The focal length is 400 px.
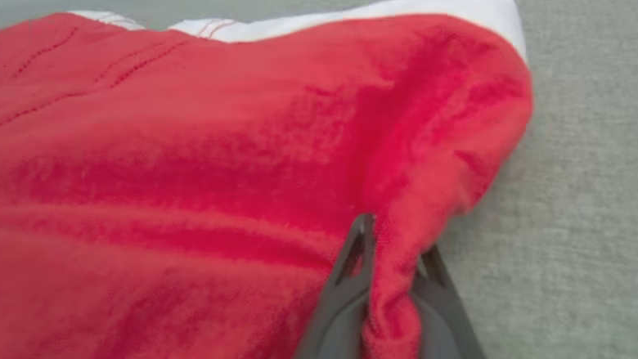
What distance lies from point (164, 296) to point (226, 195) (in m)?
0.028

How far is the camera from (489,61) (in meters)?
0.105

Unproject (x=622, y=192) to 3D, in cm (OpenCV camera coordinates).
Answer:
(8.3, 0.3, 9.8)

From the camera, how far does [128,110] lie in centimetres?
12.3

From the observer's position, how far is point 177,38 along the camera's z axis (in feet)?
0.519

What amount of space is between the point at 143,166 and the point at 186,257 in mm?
27

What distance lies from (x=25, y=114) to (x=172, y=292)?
8.1 cm

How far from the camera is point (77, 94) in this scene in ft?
0.469

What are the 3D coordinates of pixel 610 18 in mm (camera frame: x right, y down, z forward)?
(121, -69, 152)

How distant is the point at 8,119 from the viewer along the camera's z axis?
0.137 meters

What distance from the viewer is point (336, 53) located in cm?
11.9

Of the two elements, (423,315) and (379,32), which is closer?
(423,315)

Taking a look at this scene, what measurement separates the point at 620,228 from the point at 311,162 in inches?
3.26

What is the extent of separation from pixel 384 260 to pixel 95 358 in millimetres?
68

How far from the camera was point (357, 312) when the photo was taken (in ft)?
0.246

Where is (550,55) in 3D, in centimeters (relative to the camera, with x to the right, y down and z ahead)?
(8.8, -4.8, 14.3)

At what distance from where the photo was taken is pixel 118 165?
0.115 meters

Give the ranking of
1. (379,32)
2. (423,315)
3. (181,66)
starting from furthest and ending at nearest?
(181,66)
(379,32)
(423,315)

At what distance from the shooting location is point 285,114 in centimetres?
11.0

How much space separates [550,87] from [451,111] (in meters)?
0.054

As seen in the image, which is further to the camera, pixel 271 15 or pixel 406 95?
pixel 271 15

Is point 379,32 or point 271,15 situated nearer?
point 379,32

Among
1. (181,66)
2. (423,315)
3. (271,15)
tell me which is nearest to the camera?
(423,315)
